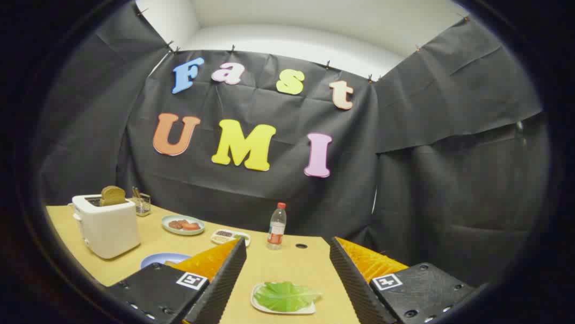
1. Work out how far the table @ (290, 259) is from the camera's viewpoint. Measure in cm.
55.3
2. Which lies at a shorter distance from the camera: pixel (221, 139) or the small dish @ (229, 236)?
small dish @ (229, 236)
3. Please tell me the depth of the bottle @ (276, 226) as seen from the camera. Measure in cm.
64.1
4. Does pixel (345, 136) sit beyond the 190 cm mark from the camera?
Nope
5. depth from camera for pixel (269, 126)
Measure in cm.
106.2
